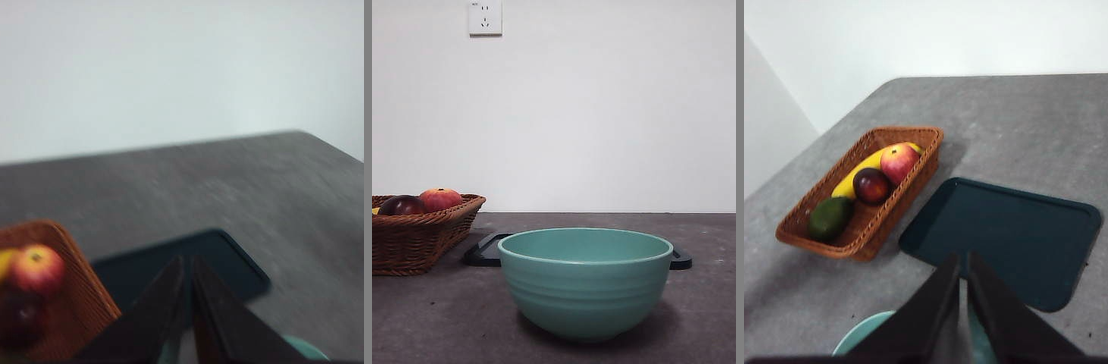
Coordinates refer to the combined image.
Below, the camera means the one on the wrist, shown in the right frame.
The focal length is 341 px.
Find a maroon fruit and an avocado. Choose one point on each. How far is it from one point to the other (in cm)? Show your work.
Maroon fruit: pixel (872, 184), depth ≈ 58.4 cm
Avocado: pixel (830, 217), depth ≈ 56.1 cm
Offset across the image ≈ 8.3 cm
Depth offset = 58.4 - 56.1 = 2.3 cm
Straight-line distance = √(offset across the image² + depth offset²) = √(8.3² + 2.3²) = 8.6 cm
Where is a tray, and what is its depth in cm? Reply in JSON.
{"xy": [1017, 235], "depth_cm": 48.1}
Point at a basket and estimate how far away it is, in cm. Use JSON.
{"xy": [917, 177], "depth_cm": 59.1}
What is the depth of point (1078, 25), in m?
0.694
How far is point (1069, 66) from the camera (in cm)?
76.5
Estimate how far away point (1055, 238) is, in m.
0.456
